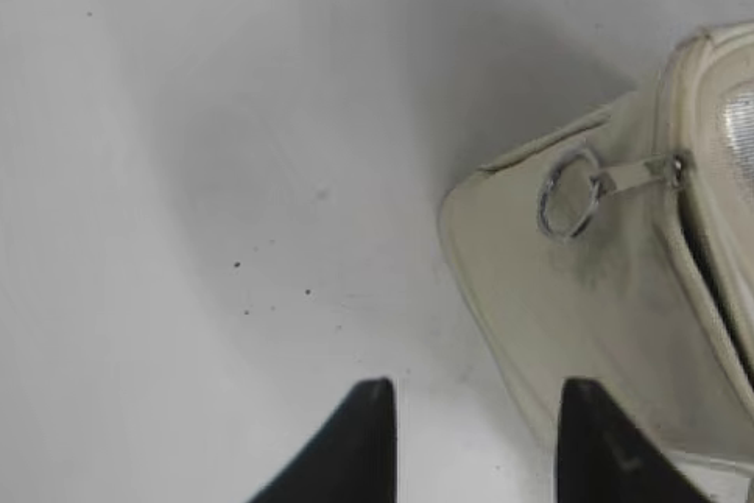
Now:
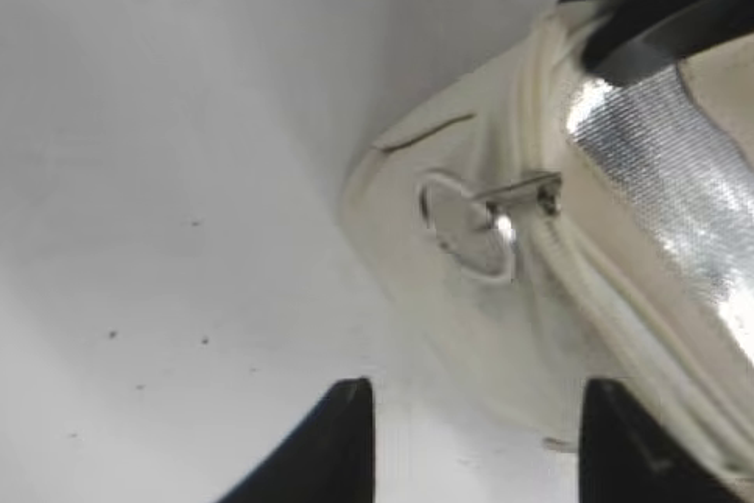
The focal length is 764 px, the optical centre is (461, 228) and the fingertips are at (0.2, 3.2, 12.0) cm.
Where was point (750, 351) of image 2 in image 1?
out of view
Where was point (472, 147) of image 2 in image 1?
[607, 139]
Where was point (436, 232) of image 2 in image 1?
[548, 215]
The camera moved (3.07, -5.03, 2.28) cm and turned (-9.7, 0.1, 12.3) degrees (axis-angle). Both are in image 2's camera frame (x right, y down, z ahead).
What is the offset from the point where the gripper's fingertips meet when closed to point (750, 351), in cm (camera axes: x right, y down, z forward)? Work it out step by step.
Same point in image 1: out of view, so can't triangulate
Depth by eye ≈ 18.0 cm
Right of the camera = (x - centre x) * depth / focal length = (750 - 461) * 18.0 / 764 = 6.8 cm
Down from the camera = (y - centre y) * depth / focal length = (351 - 228) * 18.0 / 764 = 2.9 cm
From the fingertips = (right, down, depth) - fingertips = (6.8, 2.9, 18.0) - (0.2, 3.2, 12.0) = (6.6, -0.3, 6.0) cm
Between the fingers? no
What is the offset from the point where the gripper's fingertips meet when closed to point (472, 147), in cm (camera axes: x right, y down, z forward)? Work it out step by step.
Same point in image 1: (607, 139)
Lens distortion: small
Without the rotation = (607, 139) rotated by (9.7, -0.1, -12.3) degrees = (574, -26)
Disparity in y = -26 - 147 = -173 px
Pixels from centre = -26 - 228 = -254 px
Depth = (focal length * move down - pixels from centre * move ahead) / disparity = (764 * (-5.03) - (-254) * 2.28) / (-173) = (-3842.92 - (-579.12)) / (-173) = -3263.8 / (-173) = 18.9 cm
Right of the camera = (x - centre x) * depth / focal length = (472 - 461) * 18.9 / 764 = 0.3 cm
Down from the camera = (y - centre y) * depth / focal length = (147 - 228) * 18.9 / 764 = -2.0 cm
From the fingertips = (right, down, depth) - fingertips = (0.3, -2.0, 18.9) - (0.2, 3.2, 12.0) = (0.1, -5.2, 6.9) cm
Between the fingers? no
